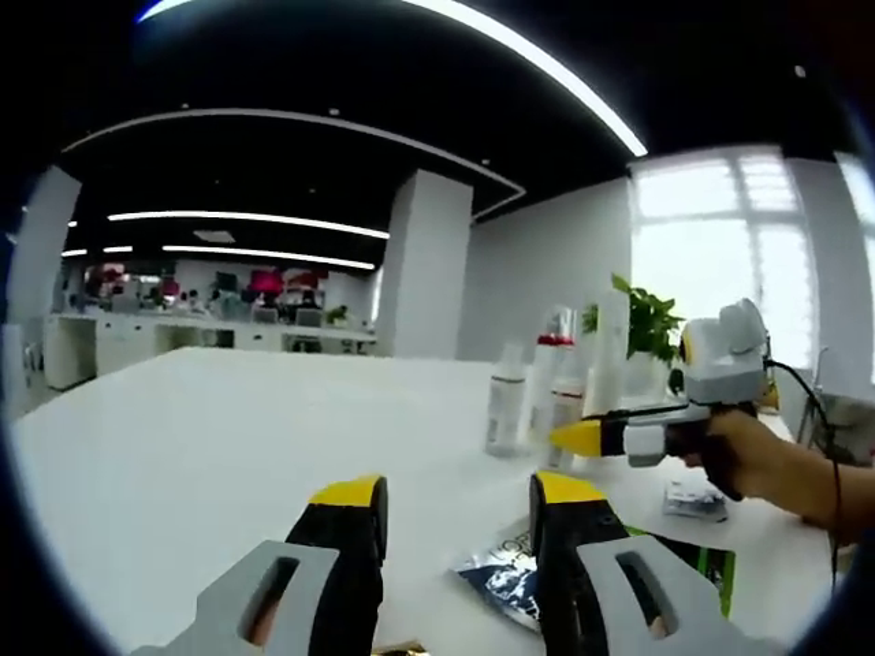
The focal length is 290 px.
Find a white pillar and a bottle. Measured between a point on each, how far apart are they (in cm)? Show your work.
White pillar: at (429, 228), depth ≈ 279.5 cm
Bottle: at (509, 379), depth ≈ 28.5 cm
Difference in the image plane ≈ 122.8 cm
Depth difference = 279.5 − 28.5 = 251.0 cm
Total distance = √(difference in the image plane² + depth difference²) = √(122.8² + 251.0²) = 279.4 cm
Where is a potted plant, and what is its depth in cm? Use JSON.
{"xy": [651, 351], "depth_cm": 76.6}
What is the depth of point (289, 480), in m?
0.180
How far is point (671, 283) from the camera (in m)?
1.730
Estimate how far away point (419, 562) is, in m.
0.123
